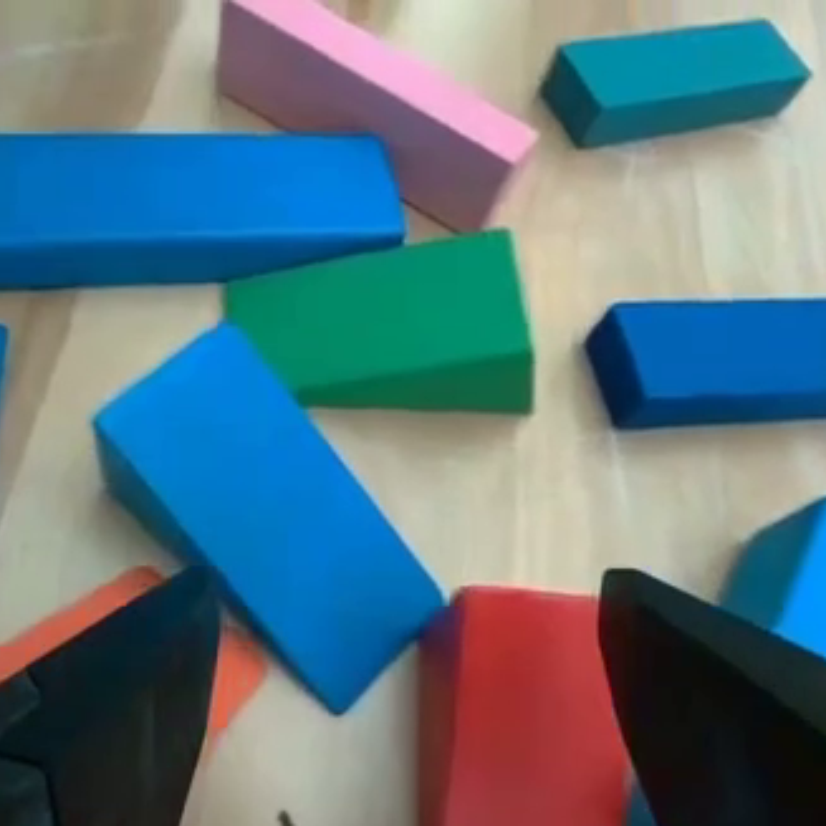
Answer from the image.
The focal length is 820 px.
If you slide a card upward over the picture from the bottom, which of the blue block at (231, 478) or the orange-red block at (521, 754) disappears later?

the blue block

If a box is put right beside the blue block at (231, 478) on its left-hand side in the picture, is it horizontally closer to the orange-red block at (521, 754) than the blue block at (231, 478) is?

no

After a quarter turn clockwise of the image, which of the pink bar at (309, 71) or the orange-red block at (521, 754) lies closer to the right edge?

the pink bar

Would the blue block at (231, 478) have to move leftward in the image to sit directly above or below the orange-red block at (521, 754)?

no

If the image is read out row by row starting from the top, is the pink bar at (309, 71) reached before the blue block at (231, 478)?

yes

